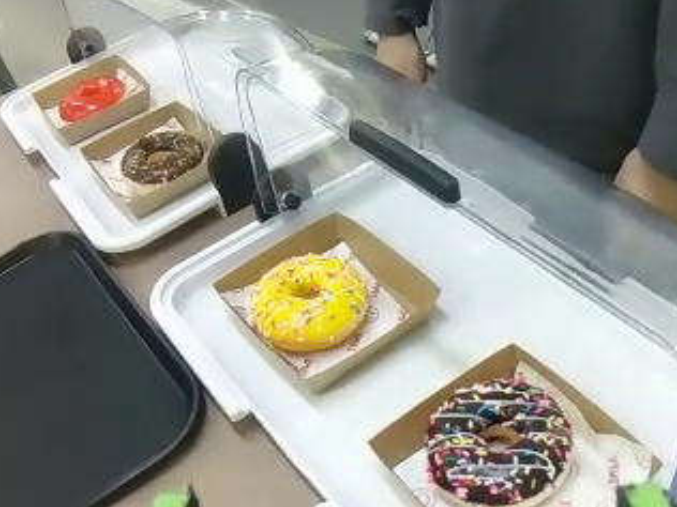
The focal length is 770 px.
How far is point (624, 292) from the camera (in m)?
0.35
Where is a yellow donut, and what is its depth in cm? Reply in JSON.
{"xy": [313, 298], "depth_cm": 60.1}
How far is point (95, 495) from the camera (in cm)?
52.4
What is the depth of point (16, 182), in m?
0.85
